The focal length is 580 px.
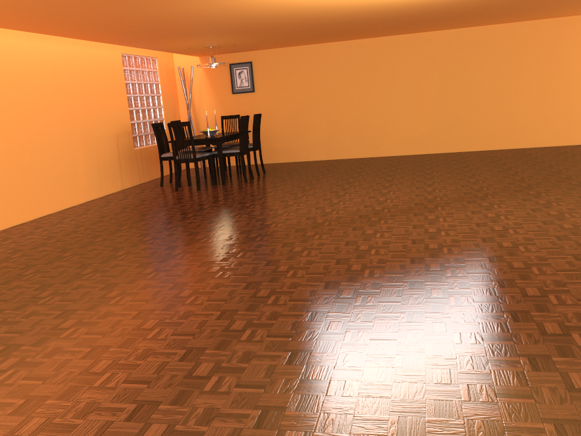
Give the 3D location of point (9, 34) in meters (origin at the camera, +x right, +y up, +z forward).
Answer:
(-2.66, 1.74, 5.49)

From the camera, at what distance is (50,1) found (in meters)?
3.90

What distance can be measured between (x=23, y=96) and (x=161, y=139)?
2.02m

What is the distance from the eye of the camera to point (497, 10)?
21.2 ft

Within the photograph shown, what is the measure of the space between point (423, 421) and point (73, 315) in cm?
184

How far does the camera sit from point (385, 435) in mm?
1611

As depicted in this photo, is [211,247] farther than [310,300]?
Yes

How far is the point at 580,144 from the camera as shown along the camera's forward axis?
812 cm

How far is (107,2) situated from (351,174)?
3.69 meters

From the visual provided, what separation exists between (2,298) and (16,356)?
0.95 m

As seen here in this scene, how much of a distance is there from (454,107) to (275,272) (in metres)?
5.98

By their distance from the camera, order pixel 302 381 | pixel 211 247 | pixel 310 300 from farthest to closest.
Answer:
pixel 211 247 > pixel 310 300 > pixel 302 381

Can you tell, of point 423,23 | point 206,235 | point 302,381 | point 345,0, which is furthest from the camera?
point 423,23

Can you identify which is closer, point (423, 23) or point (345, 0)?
point (345, 0)

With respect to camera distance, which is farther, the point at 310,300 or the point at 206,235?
the point at 206,235

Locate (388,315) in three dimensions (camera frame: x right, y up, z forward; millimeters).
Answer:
(419, -416, 2492)

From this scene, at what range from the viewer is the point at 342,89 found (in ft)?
28.4

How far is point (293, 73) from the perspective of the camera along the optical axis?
8.76 metres

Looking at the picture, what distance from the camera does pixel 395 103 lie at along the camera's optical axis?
336 inches

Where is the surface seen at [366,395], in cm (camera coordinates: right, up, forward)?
(24, -56, 184)

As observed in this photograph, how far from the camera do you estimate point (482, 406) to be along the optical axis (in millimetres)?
1718

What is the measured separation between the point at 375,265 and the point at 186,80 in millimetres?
6747

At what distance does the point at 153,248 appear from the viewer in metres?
4.08
